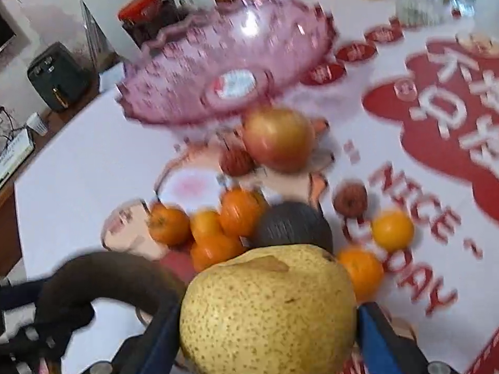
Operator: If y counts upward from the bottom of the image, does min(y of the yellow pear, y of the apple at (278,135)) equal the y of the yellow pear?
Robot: yes
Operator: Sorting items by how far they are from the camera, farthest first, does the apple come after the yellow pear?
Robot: no
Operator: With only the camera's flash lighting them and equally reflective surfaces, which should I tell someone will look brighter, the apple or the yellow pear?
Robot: the yellow pear
